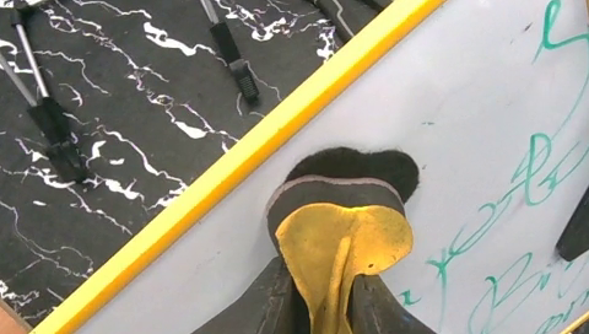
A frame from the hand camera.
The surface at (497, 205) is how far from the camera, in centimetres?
18.4
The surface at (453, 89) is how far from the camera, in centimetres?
13.8
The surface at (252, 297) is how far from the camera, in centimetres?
11.0
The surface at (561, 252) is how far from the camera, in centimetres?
22.7
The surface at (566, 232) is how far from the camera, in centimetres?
21.9
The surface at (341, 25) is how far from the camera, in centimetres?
44.6
